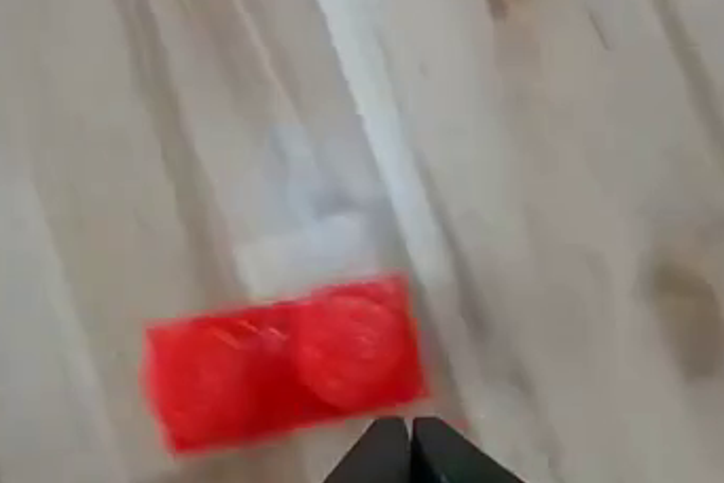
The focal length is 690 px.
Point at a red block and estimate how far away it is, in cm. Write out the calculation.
Pixel: (267, 369)
Opposite edges: (270, 306), (296, 426)
Size in pixels = sqrt((296 - 270)^2 + (426 - 306)^2) = 123 px
Actual size ≈ 3.1 cm
Depth = focal length * actual size / size in pixels = 690 * 3.1 / 123 = 17.4 cm
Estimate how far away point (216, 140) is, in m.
0.183
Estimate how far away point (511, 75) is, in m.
0.187
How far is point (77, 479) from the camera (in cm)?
17.4
